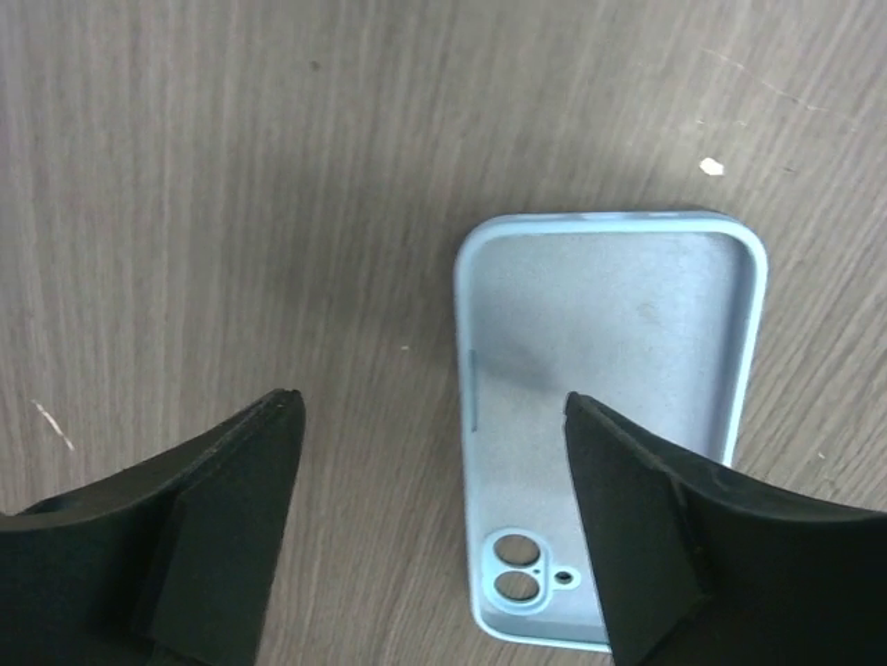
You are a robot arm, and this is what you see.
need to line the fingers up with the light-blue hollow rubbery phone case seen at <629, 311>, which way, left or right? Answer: Right.
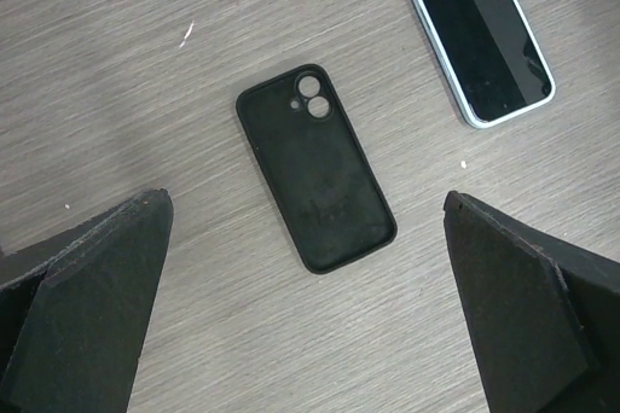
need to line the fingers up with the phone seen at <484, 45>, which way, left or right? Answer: Right.
